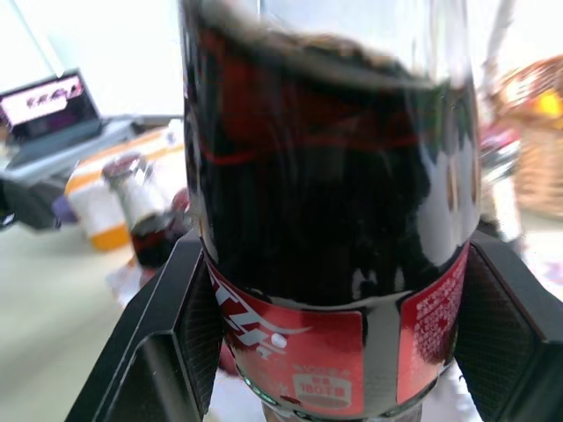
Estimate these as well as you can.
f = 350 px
Of the point at (517,81) and the point at (190,290), the one with the larger depth is the point at (517,81).
Between the point at (267,352) and the point at (548,161), the one that lies farther from the camera is the point at (548,161).
As the crow flies, the point at (121,290) to the point at (244,342) is 234 millimetres.
Straight-line distance, the point at (190,290) to the point at (266,372): 21 millimetres.
